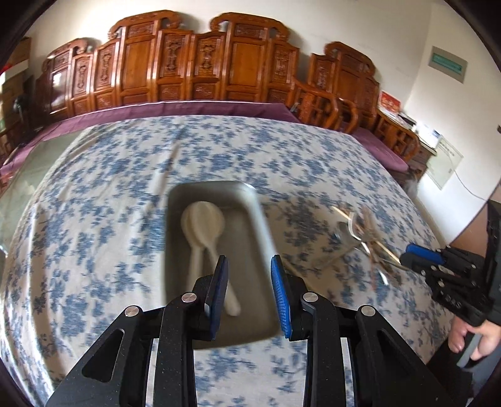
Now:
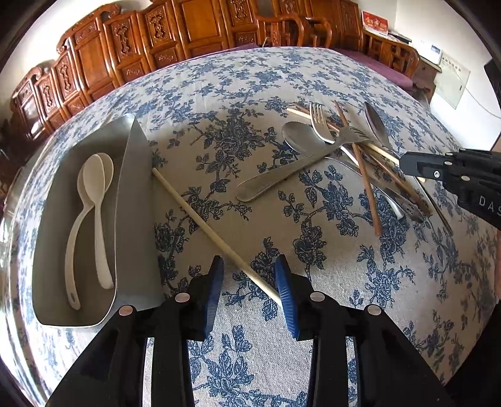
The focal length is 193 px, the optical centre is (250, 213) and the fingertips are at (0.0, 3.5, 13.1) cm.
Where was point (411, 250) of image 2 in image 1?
[390, 301]
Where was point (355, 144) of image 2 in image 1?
[369, 242]
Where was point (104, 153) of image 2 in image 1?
[213, 204]
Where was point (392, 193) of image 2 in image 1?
[384, 271]
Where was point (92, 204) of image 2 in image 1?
[202, 246]
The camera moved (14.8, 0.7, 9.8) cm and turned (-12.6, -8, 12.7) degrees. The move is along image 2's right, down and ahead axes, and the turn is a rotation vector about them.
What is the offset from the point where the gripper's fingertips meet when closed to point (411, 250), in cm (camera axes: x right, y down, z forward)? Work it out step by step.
Match in image 1: (390, 301)
Lens distortion: too large to triangulate
Estimated depth: about 12.1 cm
Right of the camera: about 14.0 cm
Down from the camera: about 3.2 cm
Offset = (right, down, depth) - fingertips = (14.0, 3.2, 12.1) - (0.0, 3.5, 13.1) = (14.0, -0.3, -1.0) cm
Between the fingers? no
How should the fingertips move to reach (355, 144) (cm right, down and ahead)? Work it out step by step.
Match in image 1: (369, 242)
Lens distortion: too large to triangulate
Estimated depth: about 16.6 cm
Right of the camera: about 10.7 cm
Down from the camera: about -6.9 cm
Offset = (right, down, depth) - fingertips = (10.7, -6.9, 16.6) - (0.0, 3.5, 13.1) = (10.7, -10.4, 3.5) cm
Between the fingers? no
